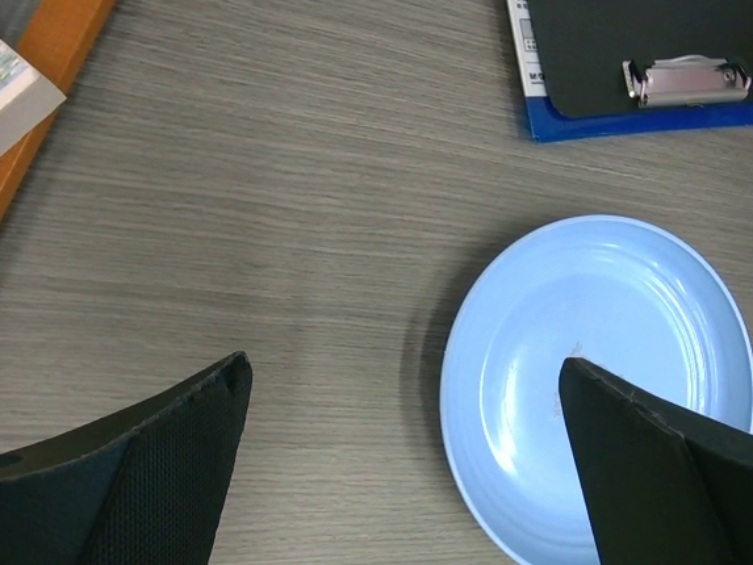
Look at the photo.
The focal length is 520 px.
Going by the picture alone, is the blue folder @ (549, 125) up or down from the light blue plate @ (606, 289)? One word. Up
Should the robot move its gripper left or right to get away from the light blue plate @ (606, 289)? Left
is the robot's gripper to the right of the blue folder @ (549, 125)? No
In the direction the gripper is pointing, would moving 0.1 m take the fingertips beyond the blue folder @ (549, 125)? No
